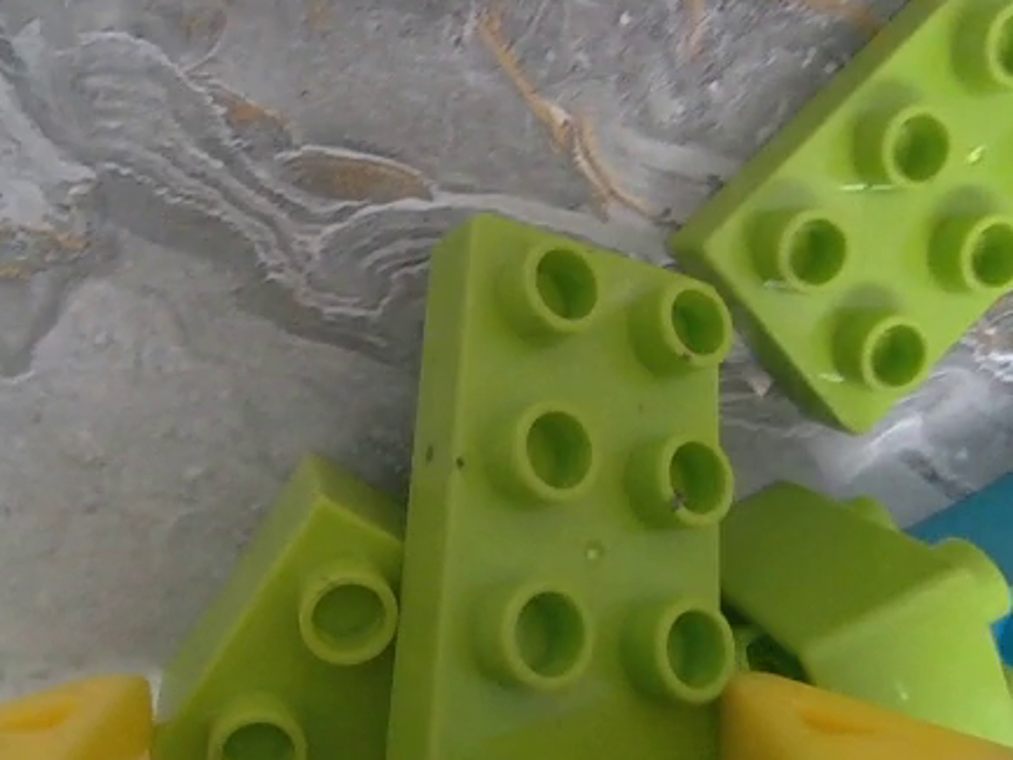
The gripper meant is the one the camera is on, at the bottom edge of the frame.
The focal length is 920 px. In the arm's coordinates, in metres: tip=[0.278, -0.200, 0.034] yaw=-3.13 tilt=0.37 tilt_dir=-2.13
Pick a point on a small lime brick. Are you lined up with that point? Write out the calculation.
Small lime brick: at (288, 639)
Where the gripper would land: (429, 727)
Offset right in the image ≈ -0.014 m
Offset up in the image ≈ 0.011 m
Image right, in the arm's axes = (cos(yaw), sin(yaw)) = (cos(-3.13), sin(-3.13)) = (-1.000, -0.012)
Image up, in the arm's axes = (-sin(yaw), cos(yaw)) = (0.012, -1.000)
Move = offset right × image right + offset up × image up = -0.014 × (-1.000, -0.012) + 0.011 × (0.012, -1.000) = (0.014, -0.011) m
Target = tip + move = (0.278, -0.200) + (0.014, -0.011) = (0.292, -0.211) m
Distance to move = √(0.014² + (-0.011)²) = 0.018 m
Lined up (within 0.02 m)? 0.018 < 0.02, so yes
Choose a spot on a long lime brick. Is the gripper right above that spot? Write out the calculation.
Long lime brick: at (557, 571)
Where the gripper would land: (429, 727)
Offset right in the image ≈ 0.011 m
Offset up in the image ≈ 0.018 m
Image right, in the arm's axes = (cos(yaw), sin(yaw)) = (cos(-3.13), sin(-3.13)) = (-1.000, -0.012)
Image up, in the arm's axes = (-sin(yaw), cos(yaw)) = (0.012, -1.000)
Move = offset right × image right + offset up × image up = 0.011 × (-1.000, -0.012) + 0.018 × (0.012, -1.000) = (-0.011, -0.018) m
Target = tip + move = (0.278, -0.200) + (-0.011, -0.018) = (0.267, -0.218) m
Distance to move = √((-0.011)² + (-0.018)²) = 0.021 m
Lined up (within 0.02 m)? 0.021 ≥ 0.02, so no
